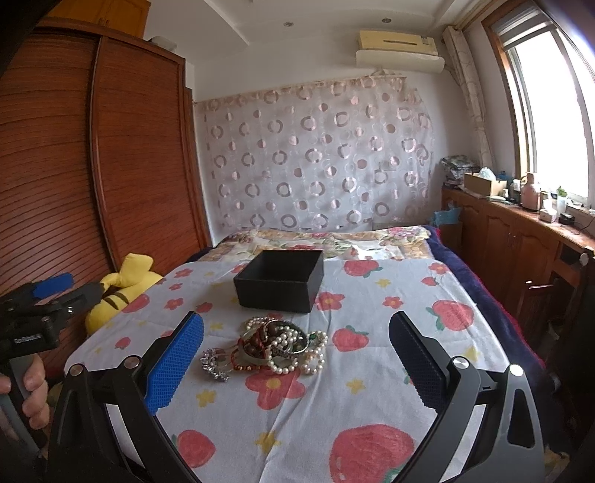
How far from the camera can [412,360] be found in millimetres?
77

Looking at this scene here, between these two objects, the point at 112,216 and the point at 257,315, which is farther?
the point at 112,216

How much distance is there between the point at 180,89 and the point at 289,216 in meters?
1.59

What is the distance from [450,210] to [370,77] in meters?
1.45

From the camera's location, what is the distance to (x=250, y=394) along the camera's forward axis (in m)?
0.22

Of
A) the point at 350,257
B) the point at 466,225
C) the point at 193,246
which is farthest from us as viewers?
the point at 466,225

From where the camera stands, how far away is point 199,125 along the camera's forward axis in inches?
81.83

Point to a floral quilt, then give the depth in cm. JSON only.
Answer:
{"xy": [327, 239], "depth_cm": 146.2}

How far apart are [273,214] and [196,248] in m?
1.07

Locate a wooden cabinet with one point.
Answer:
(521,230)

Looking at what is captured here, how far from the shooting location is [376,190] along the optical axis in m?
2.06

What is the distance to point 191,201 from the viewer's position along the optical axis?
1.37 meters

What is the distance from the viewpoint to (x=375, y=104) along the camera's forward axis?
5.724 feet

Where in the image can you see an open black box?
(279, 280)

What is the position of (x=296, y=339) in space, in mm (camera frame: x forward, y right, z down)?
(271, 0, 111)

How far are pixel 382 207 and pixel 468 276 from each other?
140.5cm

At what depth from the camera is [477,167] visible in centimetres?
153.6

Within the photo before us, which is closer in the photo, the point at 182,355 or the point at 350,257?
the point at 182,355

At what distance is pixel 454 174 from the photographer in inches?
65.47

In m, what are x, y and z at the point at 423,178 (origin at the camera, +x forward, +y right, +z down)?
(1.900, 1.224, -0.703)
